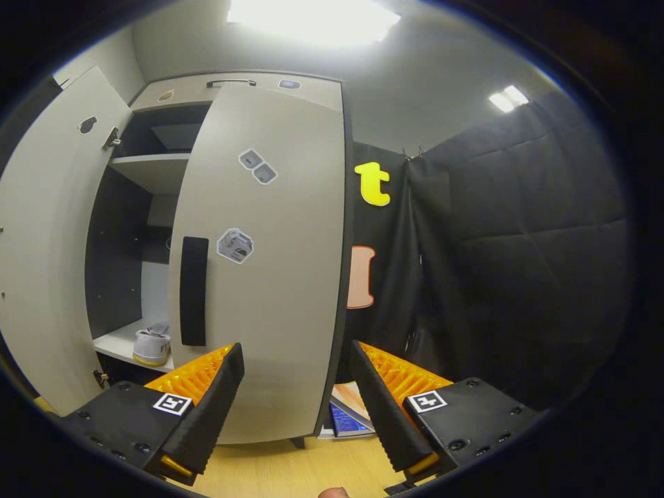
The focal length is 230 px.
Measure how far the white shoe near (151, 346) and the spot at pixel (408, 208) are from each other.
1) 5217 millimeters 2) 1199 millimeters 3) 2501 millimeters
Answer: 2)
which one closer to camera, the spot at pixel (140, 223) or the white shoe near (151, 346)?
1) the spot at pixel (140, 223) 2) the white shoe near (151, 346)
Answer: 2)
Estimate the distance that separates the spot at pixel (405, 371) and the spot at pixel (295, 385).
1) 150 millimeters 2) 301 millimeters 3) 74 millimeters
Answer: 2)
Find the distance between the spot at pixel (277, 408) and the camera.
1) 191 millimeters 2) 126 millimeters 3) 290 millimeters
Answer: 3)
Determine the additional camera distance of the spot at pixel (408, 208) over the spot at pixel (405, 371).
1) 1010 millimeters 2) 1529 millimeters
Answer: 1)
Tell me the distance between the spot at pixel (445, 296) and the spot at pixel (140, 223).
1) 1119 millimeters 2) 528 millimeters
Answer: 1)
